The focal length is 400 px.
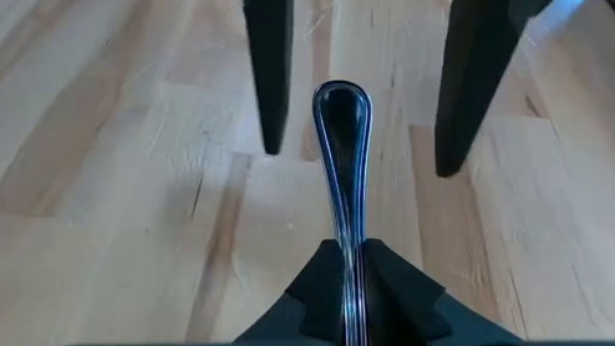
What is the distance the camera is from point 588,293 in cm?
16.3

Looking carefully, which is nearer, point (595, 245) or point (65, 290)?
point (65, 290)

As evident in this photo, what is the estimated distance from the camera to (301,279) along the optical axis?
7.7 centimetres

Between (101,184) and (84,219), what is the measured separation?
0.017 m

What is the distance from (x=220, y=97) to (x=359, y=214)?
0.405 feet

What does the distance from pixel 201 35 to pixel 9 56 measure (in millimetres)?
98

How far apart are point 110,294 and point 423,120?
16.9cm

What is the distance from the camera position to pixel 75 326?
134 mm

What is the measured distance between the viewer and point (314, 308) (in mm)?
65

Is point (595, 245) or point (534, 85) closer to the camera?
point (595, 245)

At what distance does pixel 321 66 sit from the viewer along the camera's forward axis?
237 millimetres

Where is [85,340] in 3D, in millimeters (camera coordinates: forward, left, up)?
(132, 74, -56)

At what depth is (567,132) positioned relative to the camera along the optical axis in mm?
226

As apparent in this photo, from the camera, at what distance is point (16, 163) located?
6.76 inches

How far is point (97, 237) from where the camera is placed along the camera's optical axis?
15.5 centimetres

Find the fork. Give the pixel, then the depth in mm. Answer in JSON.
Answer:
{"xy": [341, 141], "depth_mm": 134}

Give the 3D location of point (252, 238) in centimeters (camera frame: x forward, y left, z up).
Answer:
(16.2, 2.2, -2.6)

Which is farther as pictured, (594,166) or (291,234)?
(594,166)
